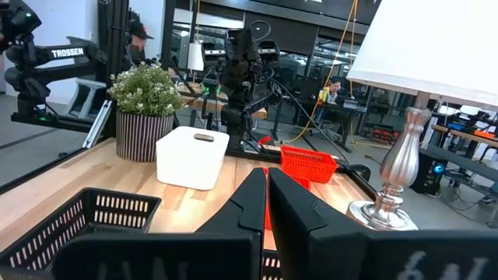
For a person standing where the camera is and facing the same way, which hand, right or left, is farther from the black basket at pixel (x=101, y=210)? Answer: Right
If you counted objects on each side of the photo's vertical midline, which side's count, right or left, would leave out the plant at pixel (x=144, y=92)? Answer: Right
